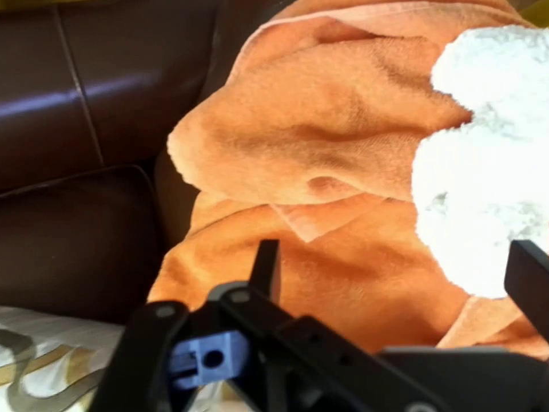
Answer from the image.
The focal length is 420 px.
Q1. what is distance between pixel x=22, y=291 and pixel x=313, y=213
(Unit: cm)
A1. Straight line: 45.2 cm.

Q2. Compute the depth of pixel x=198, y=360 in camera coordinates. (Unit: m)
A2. Pixel x=198, y=360 sits about 0.114 m away.

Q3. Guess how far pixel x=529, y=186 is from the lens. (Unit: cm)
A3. 23.1 cm or so.

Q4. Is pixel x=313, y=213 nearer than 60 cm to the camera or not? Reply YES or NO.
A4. YES

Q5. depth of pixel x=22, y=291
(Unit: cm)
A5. It's about 57.6 cm away.

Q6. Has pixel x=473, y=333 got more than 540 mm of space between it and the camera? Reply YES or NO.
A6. NO

